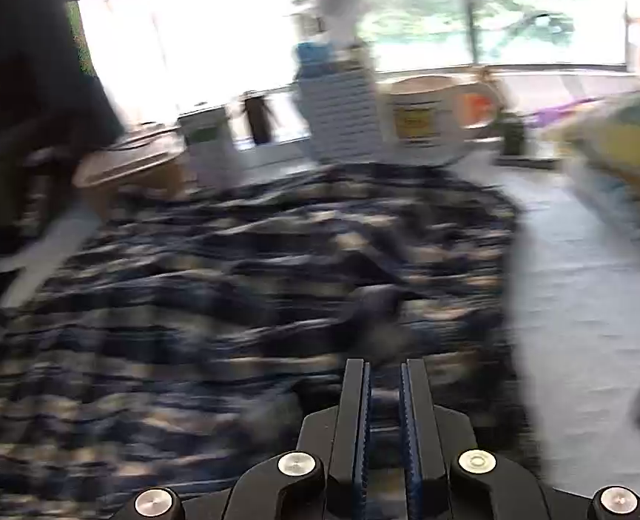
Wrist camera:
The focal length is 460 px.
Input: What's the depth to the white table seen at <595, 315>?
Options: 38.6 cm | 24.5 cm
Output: 24.5 cm
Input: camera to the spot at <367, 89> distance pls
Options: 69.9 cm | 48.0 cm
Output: 48.0 cm
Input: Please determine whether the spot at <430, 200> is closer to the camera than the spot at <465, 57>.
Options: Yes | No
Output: Yes
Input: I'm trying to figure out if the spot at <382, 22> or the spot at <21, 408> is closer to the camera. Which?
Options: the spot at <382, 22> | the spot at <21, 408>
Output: the spot at <21, 408>
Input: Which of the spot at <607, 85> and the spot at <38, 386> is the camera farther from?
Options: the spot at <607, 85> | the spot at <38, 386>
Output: the spot at <607, 85>
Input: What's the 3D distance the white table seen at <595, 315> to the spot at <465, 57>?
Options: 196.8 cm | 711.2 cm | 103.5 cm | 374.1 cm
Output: 196.8 cm
